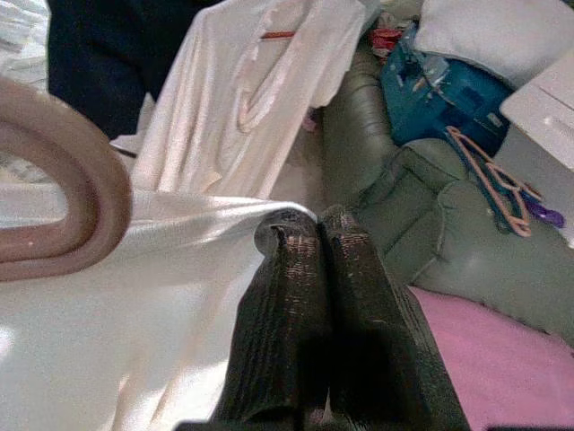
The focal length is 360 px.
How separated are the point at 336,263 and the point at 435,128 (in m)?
0.982

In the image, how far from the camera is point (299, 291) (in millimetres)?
62

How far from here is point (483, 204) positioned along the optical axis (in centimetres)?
69.6

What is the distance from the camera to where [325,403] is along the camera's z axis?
0.204 feet

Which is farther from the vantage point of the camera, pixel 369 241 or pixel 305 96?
pixel 305 96

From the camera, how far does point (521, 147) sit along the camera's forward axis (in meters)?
0.848

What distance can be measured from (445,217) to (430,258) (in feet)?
0.285

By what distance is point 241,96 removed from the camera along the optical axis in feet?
1.909

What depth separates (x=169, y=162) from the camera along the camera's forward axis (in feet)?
1.819

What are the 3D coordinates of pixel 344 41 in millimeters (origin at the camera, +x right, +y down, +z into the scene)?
(112, -328, 698)

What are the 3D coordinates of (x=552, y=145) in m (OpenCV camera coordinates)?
(0.556, -0.140, 0.755)

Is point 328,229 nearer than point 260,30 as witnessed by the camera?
Yes

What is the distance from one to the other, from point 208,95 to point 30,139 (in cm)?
47.7

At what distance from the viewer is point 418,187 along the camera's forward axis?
0.851m

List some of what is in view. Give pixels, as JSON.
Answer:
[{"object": "fabric", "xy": [161, 296]}]

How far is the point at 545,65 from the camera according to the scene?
0.876 metres

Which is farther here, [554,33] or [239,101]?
[554,33]

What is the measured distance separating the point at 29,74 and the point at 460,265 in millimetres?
1382
